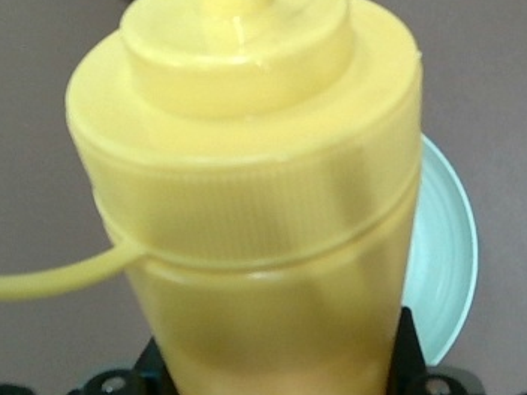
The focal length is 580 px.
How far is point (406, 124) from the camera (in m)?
0.09
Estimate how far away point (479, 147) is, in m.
0.39
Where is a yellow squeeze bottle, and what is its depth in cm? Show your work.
Pixel: (244, 115)
Opposite edges: (75, 142), (421, 142)
Apparent size = 421 − 75 = 346 px
Real size ≈ 5.2 cm
Depth = focal length × real size / apparent size = 580 × 5.2 / 346 = 8.7 cm
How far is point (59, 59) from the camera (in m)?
0.48
